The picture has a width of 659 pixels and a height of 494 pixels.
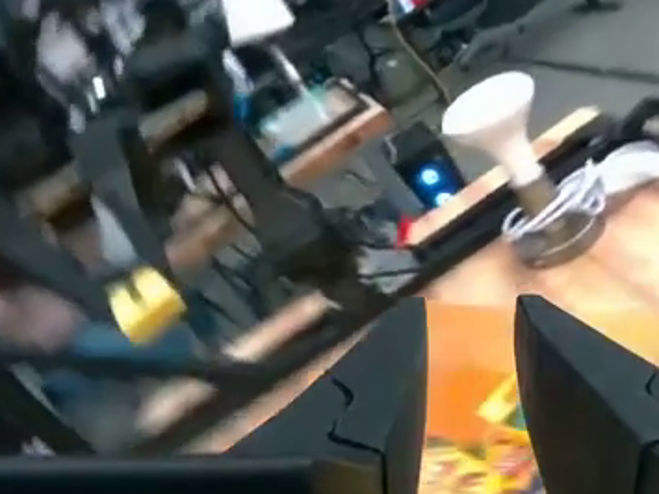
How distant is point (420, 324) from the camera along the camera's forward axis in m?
0.09

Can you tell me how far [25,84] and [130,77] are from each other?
0.05 metres

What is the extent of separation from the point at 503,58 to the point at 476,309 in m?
4.38

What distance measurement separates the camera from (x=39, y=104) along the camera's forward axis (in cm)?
28.2

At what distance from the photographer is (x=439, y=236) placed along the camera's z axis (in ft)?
2.38

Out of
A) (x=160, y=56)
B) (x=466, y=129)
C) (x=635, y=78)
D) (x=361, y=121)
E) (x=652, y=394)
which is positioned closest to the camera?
(x=652, y=394)

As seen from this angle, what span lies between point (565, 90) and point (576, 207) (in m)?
3.00

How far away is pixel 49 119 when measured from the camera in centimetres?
28.5

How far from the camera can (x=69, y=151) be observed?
0.29 m

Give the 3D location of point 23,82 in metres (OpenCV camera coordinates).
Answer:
(-0.125, -0.069, 0.269)

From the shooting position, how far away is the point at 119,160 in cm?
28.0

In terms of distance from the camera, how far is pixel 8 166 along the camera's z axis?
0.915ft

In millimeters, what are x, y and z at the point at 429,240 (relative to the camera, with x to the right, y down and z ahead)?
(123, -8, 727)

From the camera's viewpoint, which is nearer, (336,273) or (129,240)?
(129,240)

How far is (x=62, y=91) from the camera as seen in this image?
291 millimetres

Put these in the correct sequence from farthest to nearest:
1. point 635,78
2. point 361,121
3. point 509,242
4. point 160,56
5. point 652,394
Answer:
1. point 635,78
2. point 361,121
3. point 509,242
4. point 160,56
5. point 652,394

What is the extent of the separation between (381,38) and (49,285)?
4071mm

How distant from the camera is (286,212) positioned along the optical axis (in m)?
0.65

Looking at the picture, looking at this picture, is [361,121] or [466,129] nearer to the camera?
[466,129]

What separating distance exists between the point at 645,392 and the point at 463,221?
0.68 metres

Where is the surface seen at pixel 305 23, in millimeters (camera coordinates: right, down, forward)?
(-148, -1479, 4011)

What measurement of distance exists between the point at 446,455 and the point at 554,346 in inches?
15.01

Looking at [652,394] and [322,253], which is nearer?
[652,394]
